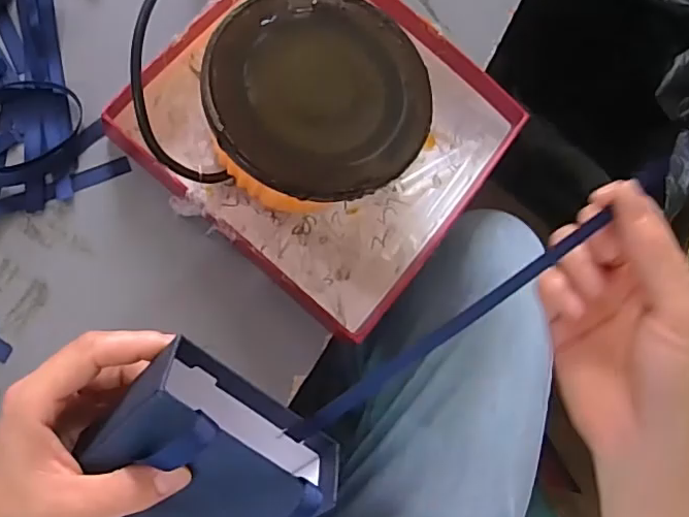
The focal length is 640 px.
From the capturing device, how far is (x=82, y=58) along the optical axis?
1.151 ft

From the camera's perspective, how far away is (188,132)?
362 mm

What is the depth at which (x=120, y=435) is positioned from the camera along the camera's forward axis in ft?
0.782

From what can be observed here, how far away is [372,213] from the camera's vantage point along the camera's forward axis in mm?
384

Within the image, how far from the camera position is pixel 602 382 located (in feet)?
0.863

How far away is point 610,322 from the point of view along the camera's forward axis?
0.281 m

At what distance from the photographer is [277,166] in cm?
29.5

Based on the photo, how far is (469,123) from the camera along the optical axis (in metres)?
0.410

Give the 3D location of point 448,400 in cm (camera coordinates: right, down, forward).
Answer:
(7.9, 10.3, 46.6)

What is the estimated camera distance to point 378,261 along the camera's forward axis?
0.379m
